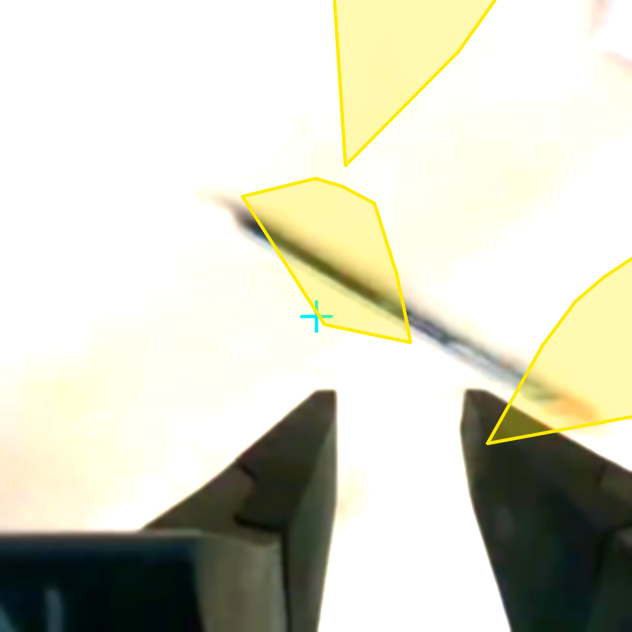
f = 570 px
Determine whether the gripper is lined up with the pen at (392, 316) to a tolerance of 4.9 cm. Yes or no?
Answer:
yes
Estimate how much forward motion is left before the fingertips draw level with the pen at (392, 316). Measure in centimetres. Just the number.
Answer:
11.2
